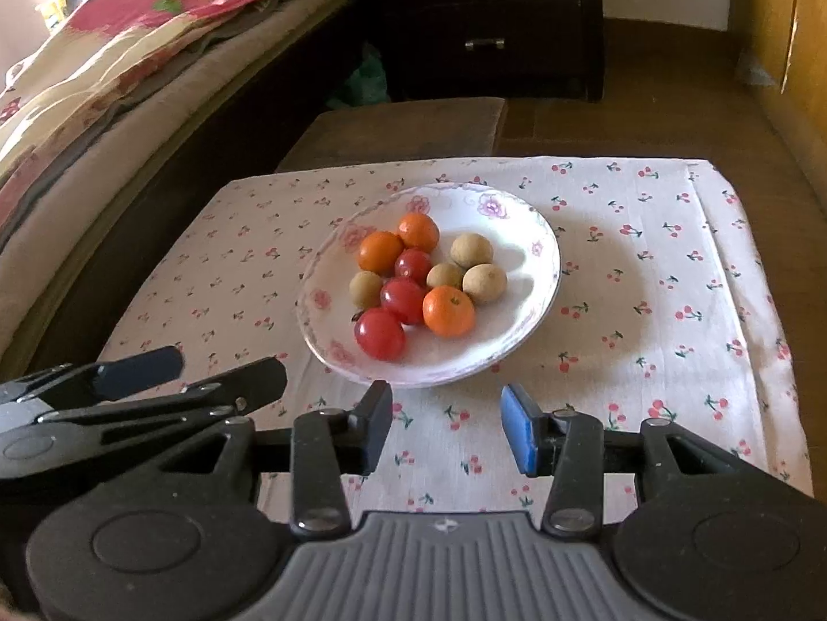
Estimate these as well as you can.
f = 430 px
### How wide should I open the fingers to get around the orange fruit near (446, 306)?
approx. 0.033 metres

### To grasp the small orange near (378, 252), what opening width is needed?
approx. 0.031 metres

### Find which of the dark drawer chest and the orange fruit near (446, 306) lies farther from the camera.
the dark drawer chest

### Checking: how far is the orange fruit near (446, 306) from the small orange near (378, 252)?
approx. 0.078 metres

### i need the depth for the small orange near (378, 252)
approx. 0.316 metres

